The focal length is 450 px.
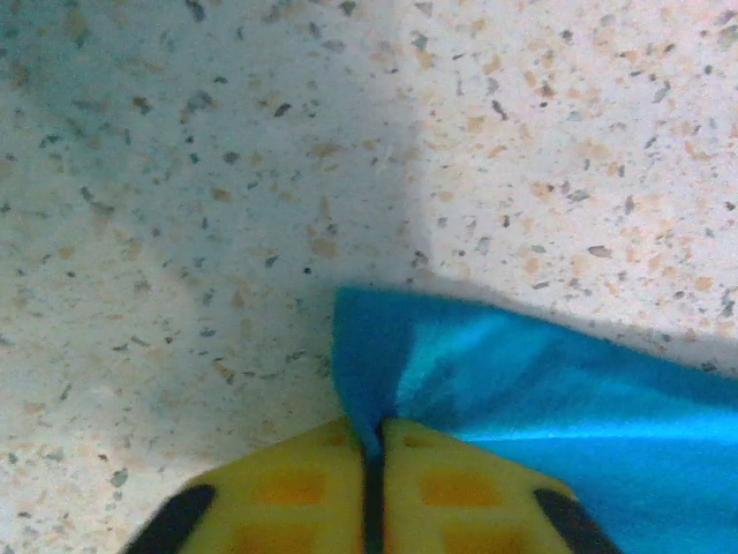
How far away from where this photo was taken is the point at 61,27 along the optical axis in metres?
0.075

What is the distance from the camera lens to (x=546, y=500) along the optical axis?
0.060 meters

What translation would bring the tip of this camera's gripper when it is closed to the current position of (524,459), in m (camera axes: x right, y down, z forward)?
(0.032, 0.005, 0.002)

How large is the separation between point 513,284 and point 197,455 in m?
0.073

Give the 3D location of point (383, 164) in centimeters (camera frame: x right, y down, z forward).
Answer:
(0.3, -2.1, 8.4)

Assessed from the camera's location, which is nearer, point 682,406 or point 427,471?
point 427,471

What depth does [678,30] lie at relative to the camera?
0.277 ft

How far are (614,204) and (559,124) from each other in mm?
20

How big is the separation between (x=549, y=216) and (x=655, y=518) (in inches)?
2.93

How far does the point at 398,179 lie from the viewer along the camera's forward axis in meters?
0.085

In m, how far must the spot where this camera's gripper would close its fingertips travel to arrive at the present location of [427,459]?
0.024

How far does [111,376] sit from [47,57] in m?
0.058

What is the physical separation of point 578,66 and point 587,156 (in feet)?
0.055

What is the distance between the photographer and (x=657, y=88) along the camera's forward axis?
0.283 feet

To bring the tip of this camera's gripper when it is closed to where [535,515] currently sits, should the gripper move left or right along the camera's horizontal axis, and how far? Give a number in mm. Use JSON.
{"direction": "right", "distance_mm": 20}

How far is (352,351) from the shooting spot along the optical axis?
0.290 ft

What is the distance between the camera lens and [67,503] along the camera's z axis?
91mm

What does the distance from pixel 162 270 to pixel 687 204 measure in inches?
4.15

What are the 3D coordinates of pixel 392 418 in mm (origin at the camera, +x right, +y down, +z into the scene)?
(5, 28, 88)

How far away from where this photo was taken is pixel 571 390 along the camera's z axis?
0.303 feet

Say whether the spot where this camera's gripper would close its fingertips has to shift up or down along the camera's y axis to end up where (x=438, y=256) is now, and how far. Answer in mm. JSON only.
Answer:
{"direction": "up", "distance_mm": 38}

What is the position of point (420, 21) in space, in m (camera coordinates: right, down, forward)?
(0.009, -0.046, 0.080)

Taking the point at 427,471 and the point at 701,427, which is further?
the point at 701,427

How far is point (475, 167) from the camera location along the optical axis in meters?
0.086
